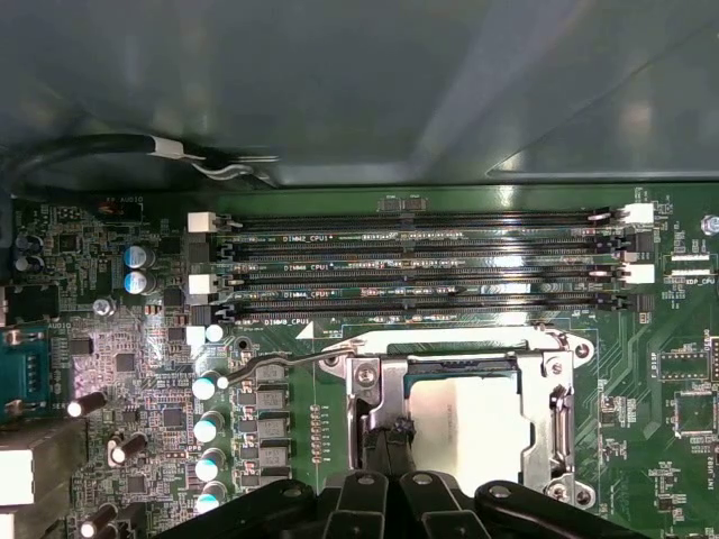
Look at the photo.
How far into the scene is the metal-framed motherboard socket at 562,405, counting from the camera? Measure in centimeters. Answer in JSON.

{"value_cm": 16.2}

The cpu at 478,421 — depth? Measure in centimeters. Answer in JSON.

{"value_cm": 16.0}

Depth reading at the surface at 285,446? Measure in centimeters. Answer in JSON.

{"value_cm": 15.9}

